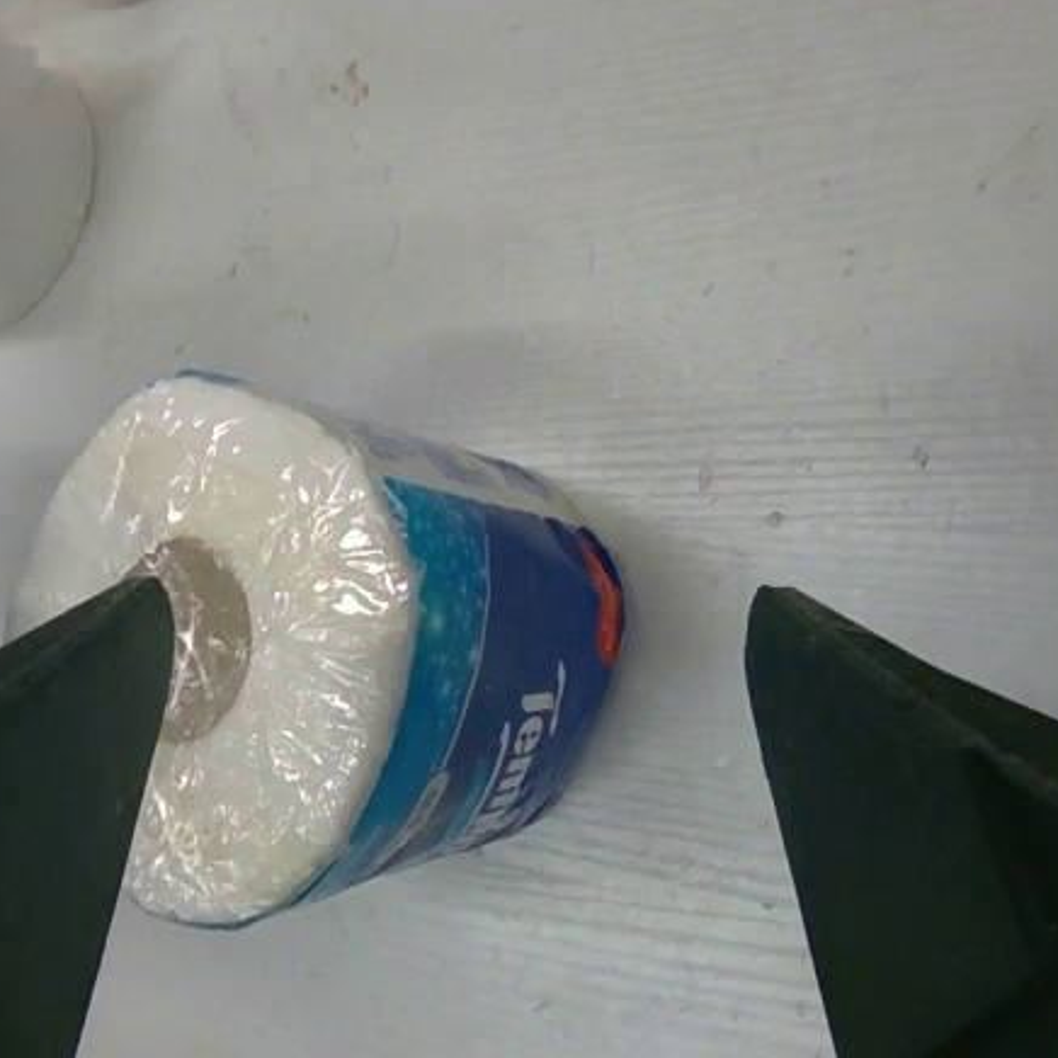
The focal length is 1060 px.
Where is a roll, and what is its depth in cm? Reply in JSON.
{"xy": [389, 578], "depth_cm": 19.3}
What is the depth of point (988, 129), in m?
0.258
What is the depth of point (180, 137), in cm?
38.6
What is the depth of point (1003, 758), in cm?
8.4
